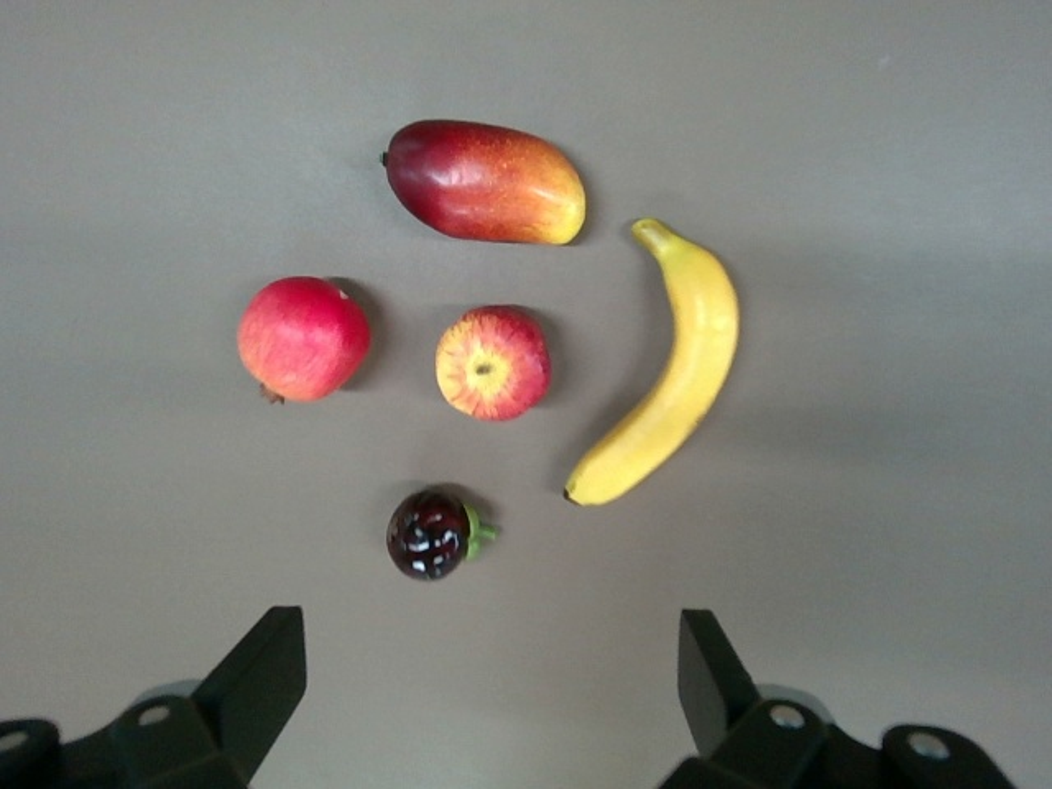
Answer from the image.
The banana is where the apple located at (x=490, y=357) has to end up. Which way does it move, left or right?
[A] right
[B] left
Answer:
[A] right
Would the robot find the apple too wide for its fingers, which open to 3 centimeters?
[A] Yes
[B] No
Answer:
[A] Yes
